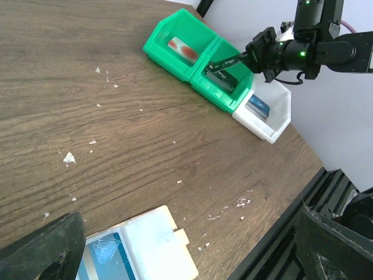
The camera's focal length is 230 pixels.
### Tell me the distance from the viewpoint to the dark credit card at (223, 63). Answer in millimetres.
~569 mm

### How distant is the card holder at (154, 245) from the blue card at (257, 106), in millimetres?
~470 mm

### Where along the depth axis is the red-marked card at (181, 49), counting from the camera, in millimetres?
~601 mm

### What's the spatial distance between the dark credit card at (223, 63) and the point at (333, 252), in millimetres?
~550 mm

